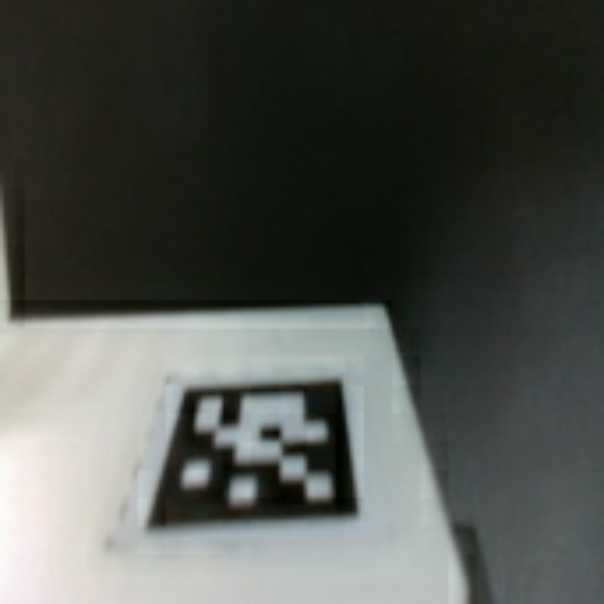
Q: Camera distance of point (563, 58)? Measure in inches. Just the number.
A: 3.7
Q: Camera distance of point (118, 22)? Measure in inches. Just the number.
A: 3.6
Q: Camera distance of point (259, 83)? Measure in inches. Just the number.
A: 3.7
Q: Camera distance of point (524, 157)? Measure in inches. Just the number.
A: 3.8
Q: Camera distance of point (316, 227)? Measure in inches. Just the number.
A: 3.9
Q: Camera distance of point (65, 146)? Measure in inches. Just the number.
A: 3.8
